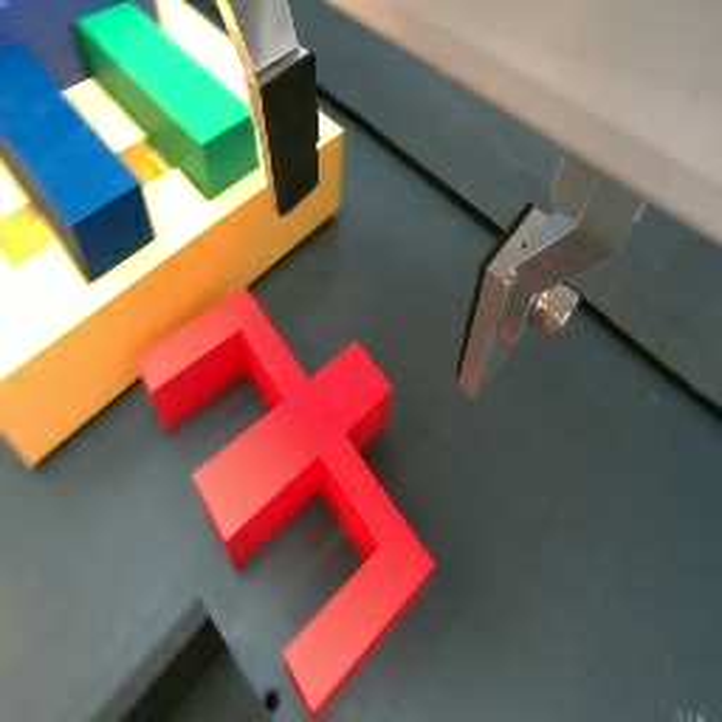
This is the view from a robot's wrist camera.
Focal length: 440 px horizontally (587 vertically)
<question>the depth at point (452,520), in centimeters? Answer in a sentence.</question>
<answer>The camera is 23.4cm from point (452,520).</answer>
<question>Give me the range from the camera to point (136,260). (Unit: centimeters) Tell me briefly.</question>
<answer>Around 22.8cm.</answer>
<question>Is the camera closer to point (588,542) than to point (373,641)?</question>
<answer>no</answer>
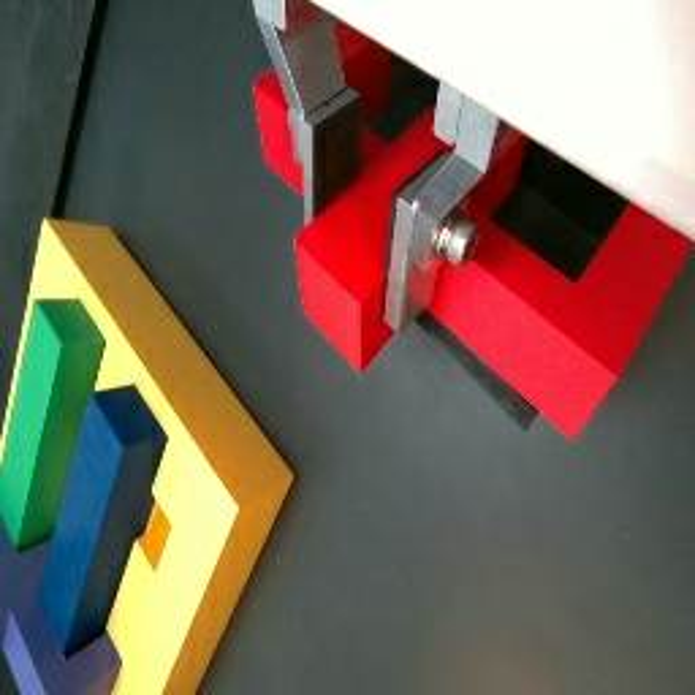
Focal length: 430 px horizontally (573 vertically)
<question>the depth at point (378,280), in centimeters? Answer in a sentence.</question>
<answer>The camera is 14.3cm from point (378,280).</answer>
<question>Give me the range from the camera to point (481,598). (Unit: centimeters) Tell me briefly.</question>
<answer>Around 21.5cm.</answer>
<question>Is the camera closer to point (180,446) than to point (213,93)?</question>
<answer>yes</answer>
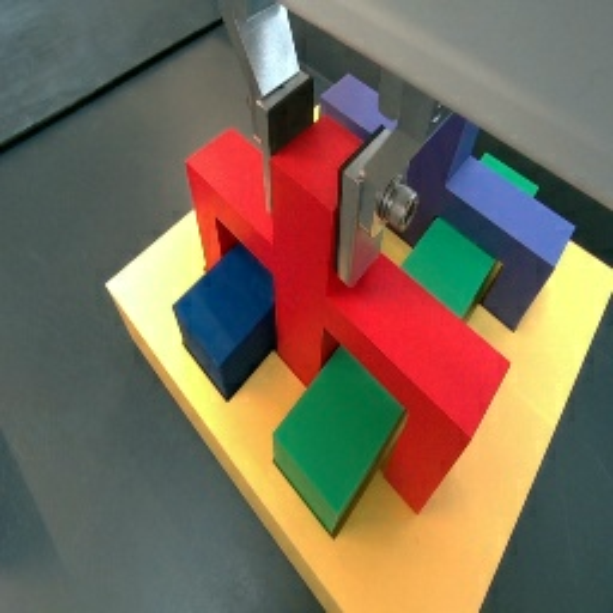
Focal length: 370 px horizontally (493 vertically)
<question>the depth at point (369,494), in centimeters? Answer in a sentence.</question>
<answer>The camera is 17.6cm from point (369,494).</answer>
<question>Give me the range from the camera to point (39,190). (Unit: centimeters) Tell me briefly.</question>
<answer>Around 33.6cm.</answer>
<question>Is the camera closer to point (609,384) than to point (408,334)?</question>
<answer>no</answer>
